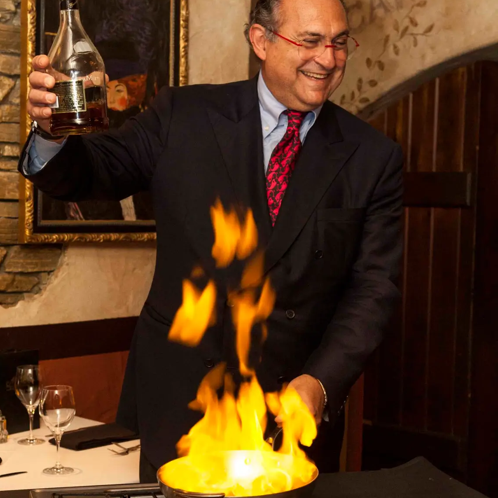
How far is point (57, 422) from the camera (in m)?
2.840
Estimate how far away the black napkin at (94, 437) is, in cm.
311.1
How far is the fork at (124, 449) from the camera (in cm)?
301.4
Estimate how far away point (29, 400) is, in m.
3.008
